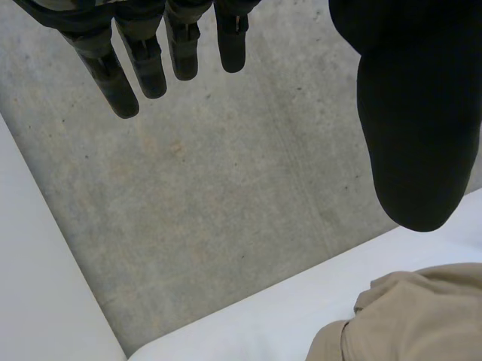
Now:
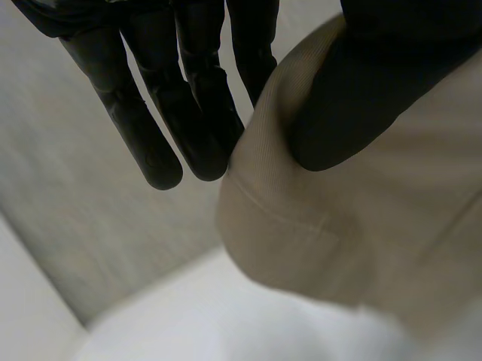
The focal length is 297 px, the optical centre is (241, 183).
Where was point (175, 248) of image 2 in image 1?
[208, 293]
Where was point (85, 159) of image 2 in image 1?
[143, 214]
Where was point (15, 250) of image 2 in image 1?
[82, 286]
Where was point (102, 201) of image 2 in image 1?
[153, 249]
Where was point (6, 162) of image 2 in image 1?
[81, 212]
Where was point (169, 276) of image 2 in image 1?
[201, 316]
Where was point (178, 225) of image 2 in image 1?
[212, 274]
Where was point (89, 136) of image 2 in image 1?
[148, 196]
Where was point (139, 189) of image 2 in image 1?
[184, 241]
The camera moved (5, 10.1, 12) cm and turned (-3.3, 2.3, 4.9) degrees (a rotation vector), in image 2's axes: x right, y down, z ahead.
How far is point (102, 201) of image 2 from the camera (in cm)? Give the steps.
Same point in image 1: (153, 249)
Lens distortion: small
With the camera's turn undone = (153, 249) rotated by (3.3, -2.3, -4.9) degrees = (146, 240)
Parallax in x = 146 - 102 = 44 px
Pixels from centre = 146 - 241 = -95 px
Depth = (focal length · move right - pixels from centre · move ahead) / parallax = (297 · 5 - (-95) · 12) / 44 = (1485 - (-1140)) / 44 = 2625 / 44 = 59.7 cm
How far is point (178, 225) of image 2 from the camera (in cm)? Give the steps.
Same point in image 1: (212, 274)
Lens distortion: small
With the camera's turn undone = (212, 274) rotated by (3.3, -2.3, -4.9) degrees = (208, 259)
Parallax in y = 259 - 225 = 34 px
Pixels from centre = 259 - 183 = 76 px
Depth = (focal length · move down - pixels from centre · move ahead) / parallax = (297 · 10.1 - 76 · 12) / 34 = (2999.7 - 912) / 34 = 2087.7 / 34 = 61.4 cm
